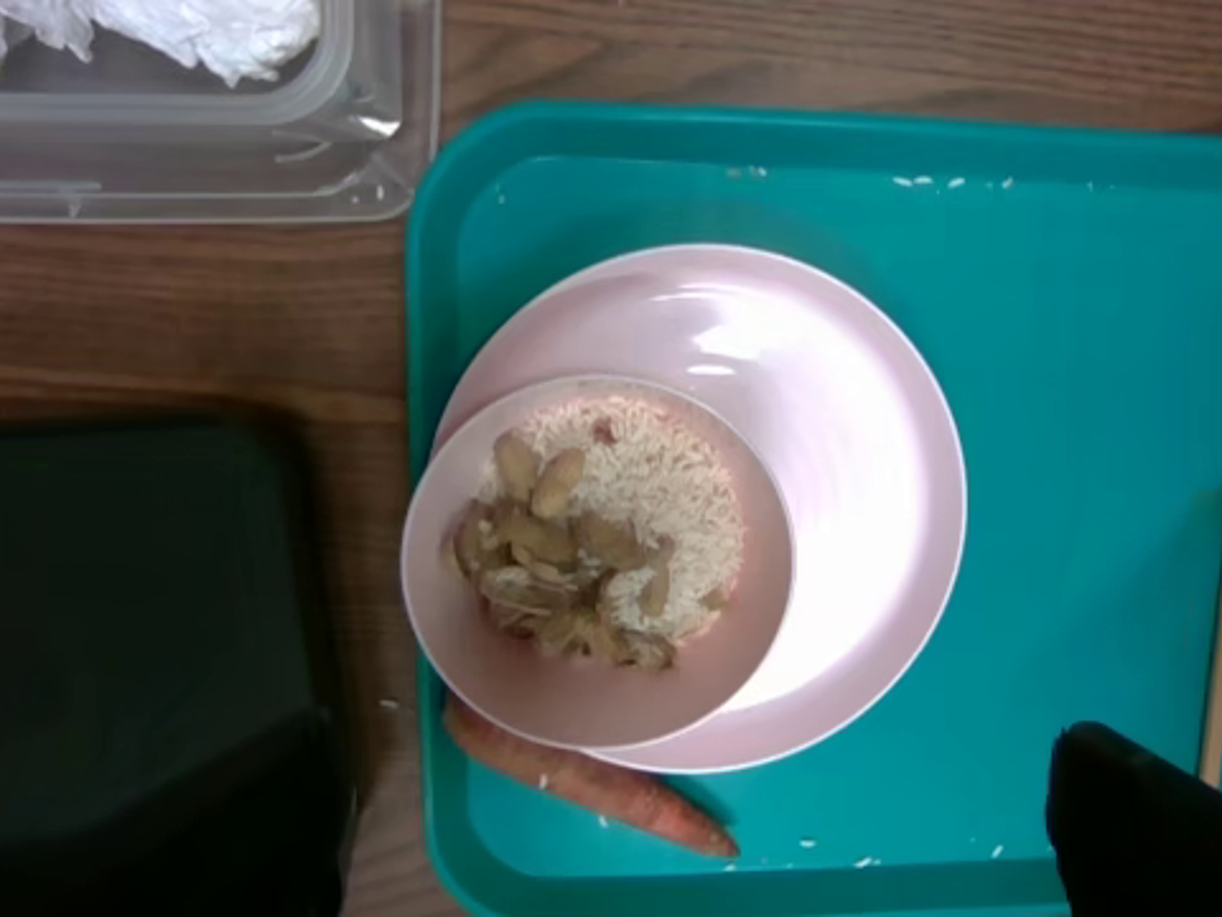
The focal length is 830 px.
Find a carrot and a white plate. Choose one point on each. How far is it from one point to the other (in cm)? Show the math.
Carrot: at (625, 796), depth ~ 30.0 cm
White plate: at (866, 510), depth ~ 30.6 cm
Offset in the image plane ~ 13.6 cm
Depth offset = 30.6 - 30.0 = 0.6 cm
Straight-line distance = sqrt(offset in the image plane**2 + depth offset**2) = sqrt(13.6**2 + 0.6**2) = 13.6 cm
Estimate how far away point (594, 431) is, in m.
0.275
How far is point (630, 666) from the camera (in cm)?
28.5
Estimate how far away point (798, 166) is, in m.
0.285
